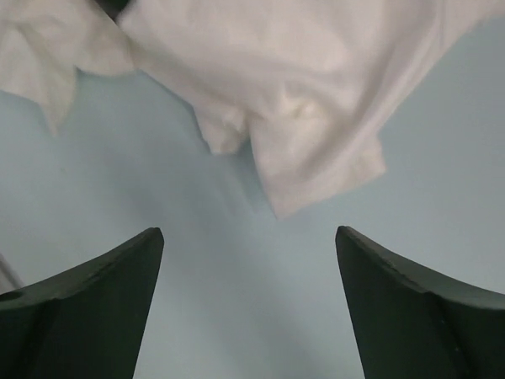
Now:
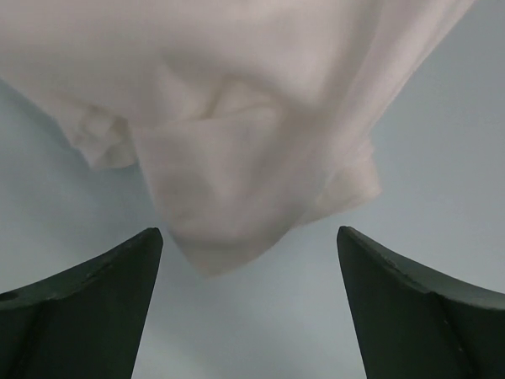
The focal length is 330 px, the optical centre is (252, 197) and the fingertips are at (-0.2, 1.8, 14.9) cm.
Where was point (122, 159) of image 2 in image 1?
[232, 146]
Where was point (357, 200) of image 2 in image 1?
[370, 177]
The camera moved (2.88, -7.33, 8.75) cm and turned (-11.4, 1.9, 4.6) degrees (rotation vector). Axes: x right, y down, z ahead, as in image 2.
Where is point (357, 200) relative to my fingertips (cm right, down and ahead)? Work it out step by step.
Match in image 1: (370, 177)
Lens distortion: small
With the camera's turn undone = (370, 177) rotated by (11.4, -1.9, -4.6) degrees = (357, 101)
Parallax in y = 101 − 200 = -99 px
Pixels from centre = 101 − 197 = -96 px
Depth = (focal length × move down − pixels from centre × move ahead) / parallax = (330 × (-7.33) − (-96) × 8.75) / (-99) = (-2418.9 − (-840)) / (-99) = -1578.9 / (-99) = 15.9 cm
Right of the camera = (x − centre x) × depth / focal length = (357 − 252) × 15.9 / 330 = 5.1 cm
Down from the camera = (y − centre y) × depth / focal length = (200 − 197) × 15.9 / 330 = 0.1 cm
Offset = (right, down, depth) − fingertips = (5.1, 0.1, 15.9) − (-0.2, 1.8, 14.9) = (5.3, -1.7, 1.0) cm
Between the fingers? no
